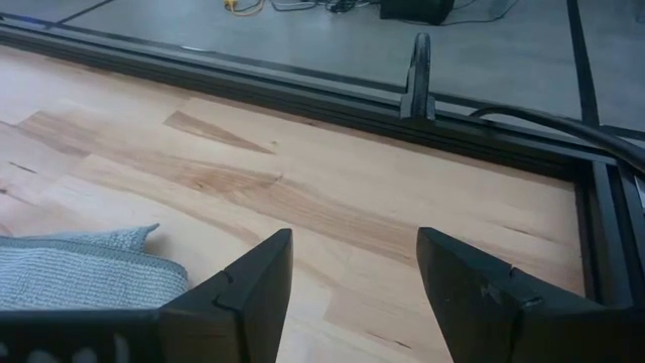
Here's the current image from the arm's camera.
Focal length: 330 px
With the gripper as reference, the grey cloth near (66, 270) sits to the left.
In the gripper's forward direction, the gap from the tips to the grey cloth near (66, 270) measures 39 millimetres.
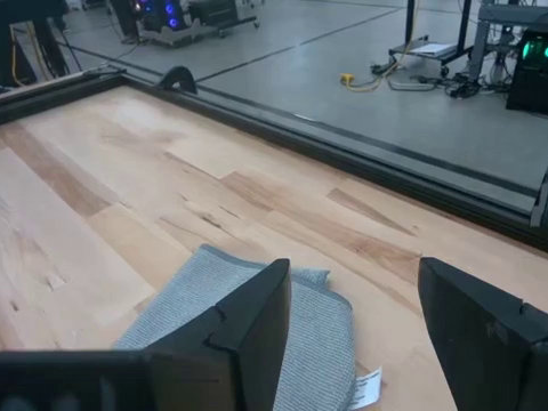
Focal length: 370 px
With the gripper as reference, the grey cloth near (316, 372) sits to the left.
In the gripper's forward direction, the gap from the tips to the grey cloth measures 78 millimetres.
